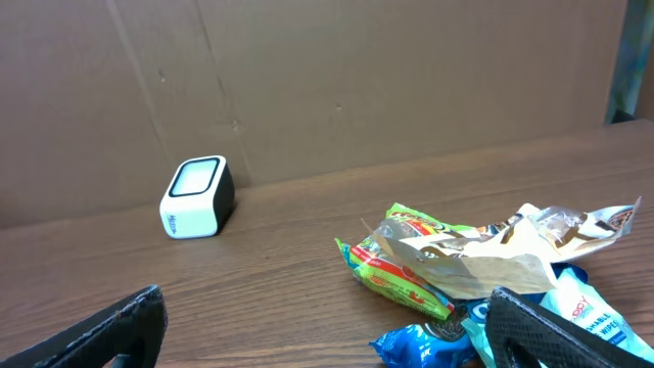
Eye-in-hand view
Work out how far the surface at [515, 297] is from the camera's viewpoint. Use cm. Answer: 8.3 cm, roughly.
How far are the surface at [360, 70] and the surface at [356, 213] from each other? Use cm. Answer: It's about 24.5 cm.
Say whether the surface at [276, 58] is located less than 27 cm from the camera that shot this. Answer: no
